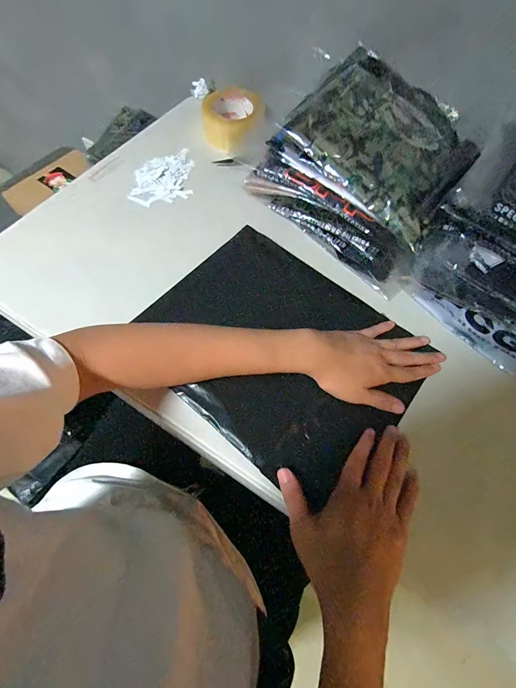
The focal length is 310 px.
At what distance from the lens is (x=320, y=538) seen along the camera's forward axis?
12.27 inches

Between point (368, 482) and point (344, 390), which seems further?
point (344, 390)

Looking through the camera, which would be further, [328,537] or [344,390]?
[344,390]

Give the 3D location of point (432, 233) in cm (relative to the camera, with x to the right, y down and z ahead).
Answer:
(23.4, -14.9, 42.3)

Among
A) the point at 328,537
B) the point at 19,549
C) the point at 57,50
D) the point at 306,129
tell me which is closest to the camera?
the point at 19,549

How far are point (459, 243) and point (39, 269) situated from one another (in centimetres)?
65.2

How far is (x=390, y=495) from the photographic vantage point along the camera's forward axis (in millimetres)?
329

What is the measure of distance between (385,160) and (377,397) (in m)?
0.316

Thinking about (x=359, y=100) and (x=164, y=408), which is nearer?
(x=164, y=408)

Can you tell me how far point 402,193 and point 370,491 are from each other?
37.3cm

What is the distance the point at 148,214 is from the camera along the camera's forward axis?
54.5 centimetres

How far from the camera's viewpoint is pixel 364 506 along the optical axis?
323 mm

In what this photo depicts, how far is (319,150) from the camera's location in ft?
1.359

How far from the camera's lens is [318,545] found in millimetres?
310

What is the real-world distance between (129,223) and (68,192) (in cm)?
10.9

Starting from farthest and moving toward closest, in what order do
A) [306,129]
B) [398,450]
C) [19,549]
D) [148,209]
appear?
[148,209], [306,129], [398,450], [19,549]

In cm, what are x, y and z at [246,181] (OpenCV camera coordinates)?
(-1.9, -27.1, 52.6)

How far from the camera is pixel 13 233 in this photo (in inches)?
19.42

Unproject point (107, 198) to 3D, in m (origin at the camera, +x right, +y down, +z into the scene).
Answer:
(-0.254, -0.245, 0.530)

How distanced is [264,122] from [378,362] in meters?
0.459

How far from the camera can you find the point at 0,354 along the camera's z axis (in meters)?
0.260

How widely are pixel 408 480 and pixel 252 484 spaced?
17.0cm

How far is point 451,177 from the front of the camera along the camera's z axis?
42.7 cm
